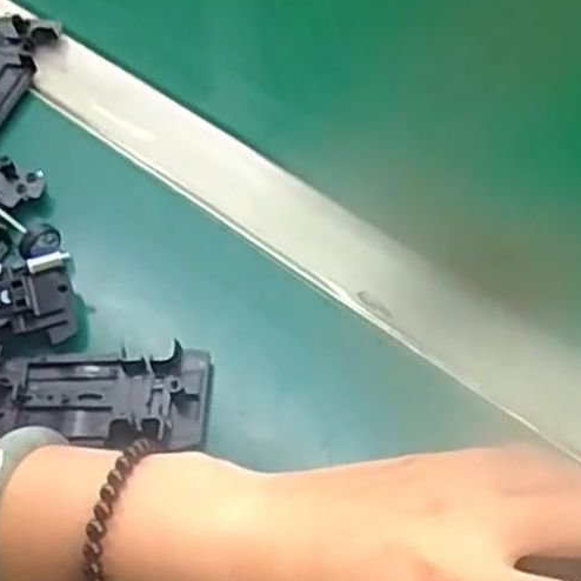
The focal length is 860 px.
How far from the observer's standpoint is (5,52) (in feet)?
1.591

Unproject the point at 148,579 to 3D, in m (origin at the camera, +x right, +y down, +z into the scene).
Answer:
(-0.042, 0.086, 0.248)

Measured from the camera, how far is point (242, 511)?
0.252 m

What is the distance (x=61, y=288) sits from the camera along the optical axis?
0.378 m

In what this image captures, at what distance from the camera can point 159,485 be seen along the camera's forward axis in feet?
0.862

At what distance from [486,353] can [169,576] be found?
269 mm

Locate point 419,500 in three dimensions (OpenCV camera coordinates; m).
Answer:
(0.038, 0.062, 0.247)

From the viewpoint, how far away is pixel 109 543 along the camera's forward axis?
0.816 feet

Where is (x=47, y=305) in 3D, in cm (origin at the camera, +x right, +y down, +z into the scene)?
(-10.6, 0.7, 37.5)

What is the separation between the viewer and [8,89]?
0.468 meters

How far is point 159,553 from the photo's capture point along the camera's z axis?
0.804 ft

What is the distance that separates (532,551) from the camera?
0.238 m

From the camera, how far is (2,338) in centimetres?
36.7
